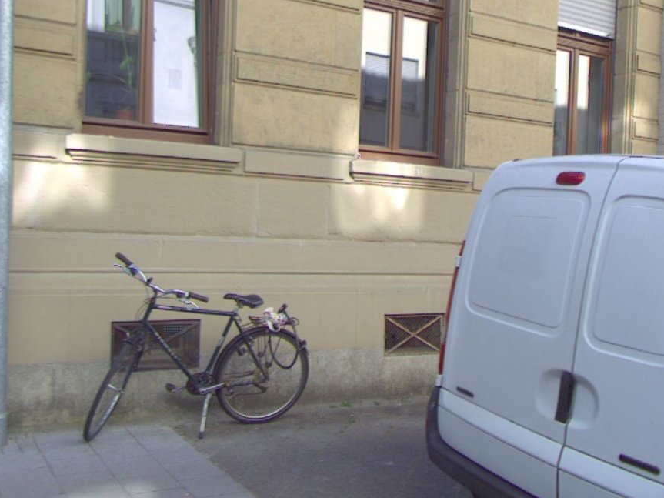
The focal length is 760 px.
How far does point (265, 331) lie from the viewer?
5.33 m

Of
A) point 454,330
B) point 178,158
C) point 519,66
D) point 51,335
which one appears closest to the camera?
point 454,330

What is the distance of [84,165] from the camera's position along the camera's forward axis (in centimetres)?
520

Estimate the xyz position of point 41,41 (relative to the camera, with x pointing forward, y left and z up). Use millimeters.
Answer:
(4967, 1904, 1304)

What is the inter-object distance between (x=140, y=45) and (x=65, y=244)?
1.57m

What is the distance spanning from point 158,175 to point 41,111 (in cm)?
89

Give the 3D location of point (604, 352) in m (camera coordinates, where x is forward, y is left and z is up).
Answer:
(2.71, -0.98, -0.36)

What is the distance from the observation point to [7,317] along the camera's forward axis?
4810 millimetres

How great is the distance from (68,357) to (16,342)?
0.34 metres

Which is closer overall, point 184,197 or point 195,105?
point 184,197

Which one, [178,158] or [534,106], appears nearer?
[178,158]

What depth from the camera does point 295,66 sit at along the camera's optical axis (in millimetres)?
5960

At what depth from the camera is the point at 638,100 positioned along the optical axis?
8.04 m

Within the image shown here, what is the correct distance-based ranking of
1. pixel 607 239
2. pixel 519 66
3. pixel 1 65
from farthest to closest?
pixel 519 66 > pixel 1 65 > pixel 607 239

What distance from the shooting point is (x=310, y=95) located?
606 centimetres

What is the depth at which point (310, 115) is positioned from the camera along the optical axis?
6045 mm

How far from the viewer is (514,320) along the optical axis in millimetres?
3102

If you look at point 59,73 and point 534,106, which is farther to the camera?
point 534,106

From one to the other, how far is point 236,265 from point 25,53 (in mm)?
2018

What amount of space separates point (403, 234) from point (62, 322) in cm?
292

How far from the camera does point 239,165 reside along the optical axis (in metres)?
5.75

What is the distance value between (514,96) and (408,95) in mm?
4809

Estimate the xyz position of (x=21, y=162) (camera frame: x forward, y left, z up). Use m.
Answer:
(5.00, 2.05, 0.55)
